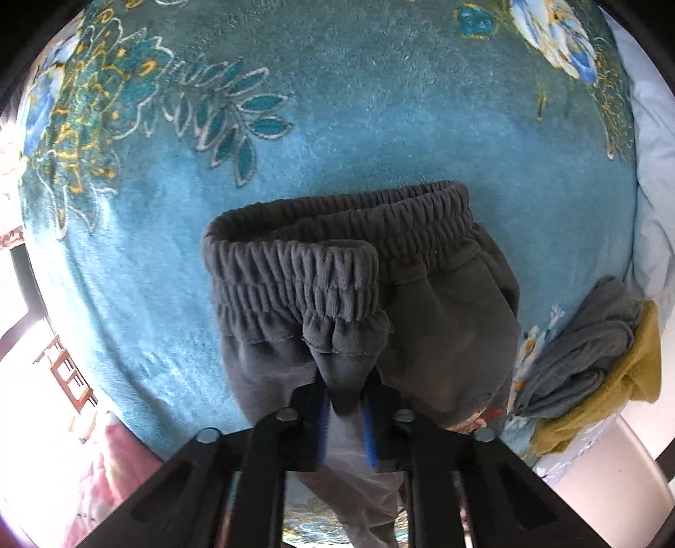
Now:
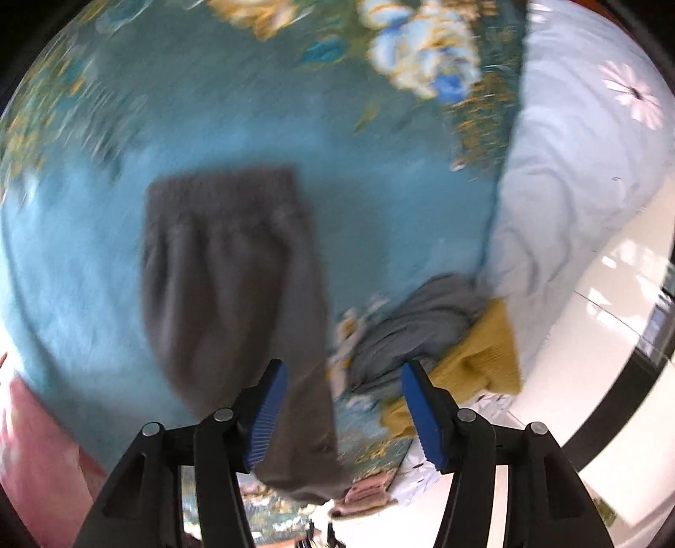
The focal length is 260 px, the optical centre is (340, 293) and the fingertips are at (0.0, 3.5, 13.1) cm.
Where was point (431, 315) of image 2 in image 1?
[608, 325]
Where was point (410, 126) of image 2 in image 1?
[574, 110]
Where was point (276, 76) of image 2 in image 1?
[445, 42]
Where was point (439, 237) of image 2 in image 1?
[605, 235]
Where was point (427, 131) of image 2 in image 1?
[587, 115]
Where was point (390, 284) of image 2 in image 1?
[567, 294]
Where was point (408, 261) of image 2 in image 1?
[584, 265]
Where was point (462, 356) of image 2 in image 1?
[628, 367]
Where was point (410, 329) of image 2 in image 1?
[590, 343]
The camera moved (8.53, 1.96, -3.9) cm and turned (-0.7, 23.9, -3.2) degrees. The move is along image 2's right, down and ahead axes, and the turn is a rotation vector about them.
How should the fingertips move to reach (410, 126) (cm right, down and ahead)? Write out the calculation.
Same point in image 1: (574, 110)
Lens distortion: too large to triangulate
Depth by eye ≈ 23.1 cm
Right of the camera ≈ 7.5 cm
Down from the camera ≈ -18.0 cm
From the fingertips = (right, down, depth) − fingertips = (7.5, -18.0, 23.1) − (0.0, 3.5, 13.1) = (7.5, -21.5, 10.0) cm
Would the fingertips close on that exact spot? no
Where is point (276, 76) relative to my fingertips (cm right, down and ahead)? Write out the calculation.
Same point in image 1: (445, 42)
Lens distortion: too large to triangulate
Depth by eye ≈ 15.3 cm
Right of the camera ≈ -5.3 cm
Down from the camera ≈ -18.0 cm
From the fingertips = (right, down, depth) − fingertips = (-5.3, -18.0, 15.3) − (0.0, 3.5, 13.1) = (-5.3, -21.5, 2.2) cm
Would the fingertips close on that exact spot? no
